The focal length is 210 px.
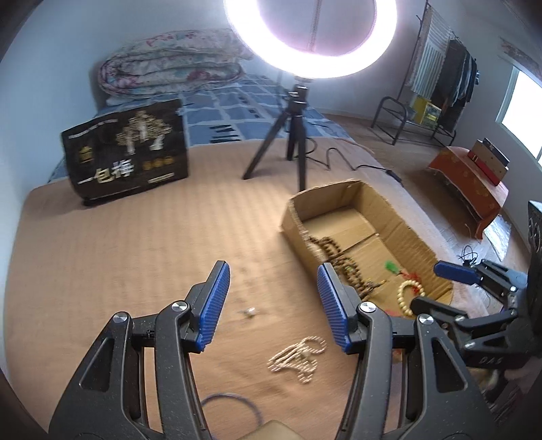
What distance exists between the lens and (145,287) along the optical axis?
0.740 feet

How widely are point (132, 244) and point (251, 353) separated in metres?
0.228

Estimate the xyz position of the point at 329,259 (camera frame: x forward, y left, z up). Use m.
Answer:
(0.291, -0.083, -0.066)

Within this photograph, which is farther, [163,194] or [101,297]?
[163,194]

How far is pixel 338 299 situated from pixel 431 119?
247.3 cm

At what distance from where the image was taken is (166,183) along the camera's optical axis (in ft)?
1.180

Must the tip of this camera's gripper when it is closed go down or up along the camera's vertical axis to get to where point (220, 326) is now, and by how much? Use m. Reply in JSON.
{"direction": "down", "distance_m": 0.097}

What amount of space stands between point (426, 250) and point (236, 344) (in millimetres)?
306

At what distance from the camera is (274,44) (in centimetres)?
21.9

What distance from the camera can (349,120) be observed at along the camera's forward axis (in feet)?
5.798

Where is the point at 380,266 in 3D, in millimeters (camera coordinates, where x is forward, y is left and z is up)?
(298, -175, -85)

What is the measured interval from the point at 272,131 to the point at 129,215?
0.951 feet

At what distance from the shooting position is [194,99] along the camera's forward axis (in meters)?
0.737

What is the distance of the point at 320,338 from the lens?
0.217m

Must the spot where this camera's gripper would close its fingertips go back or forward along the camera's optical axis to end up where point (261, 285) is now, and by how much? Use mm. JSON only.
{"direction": "forward", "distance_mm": 129}

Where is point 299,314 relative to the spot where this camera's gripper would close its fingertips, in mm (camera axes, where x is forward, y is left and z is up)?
(108, -34, -91)

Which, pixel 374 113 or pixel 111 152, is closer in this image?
pixel 111 152

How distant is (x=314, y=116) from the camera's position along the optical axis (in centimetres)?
74.8

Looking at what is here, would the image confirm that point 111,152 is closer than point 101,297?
No

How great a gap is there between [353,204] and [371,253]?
0.340 feet

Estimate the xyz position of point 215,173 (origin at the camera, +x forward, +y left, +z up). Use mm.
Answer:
(401, 113, 81)

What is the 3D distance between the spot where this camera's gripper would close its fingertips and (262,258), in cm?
16.1

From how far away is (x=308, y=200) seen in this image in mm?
313

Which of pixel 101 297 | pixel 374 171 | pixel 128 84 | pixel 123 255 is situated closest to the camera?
pixel 101 297

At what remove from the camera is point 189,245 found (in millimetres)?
283

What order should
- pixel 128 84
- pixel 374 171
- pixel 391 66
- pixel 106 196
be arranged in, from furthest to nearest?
pixel 391 66, pixel 128 84, pixel 374 171, pixel 106 196

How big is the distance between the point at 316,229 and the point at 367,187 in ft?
0.402
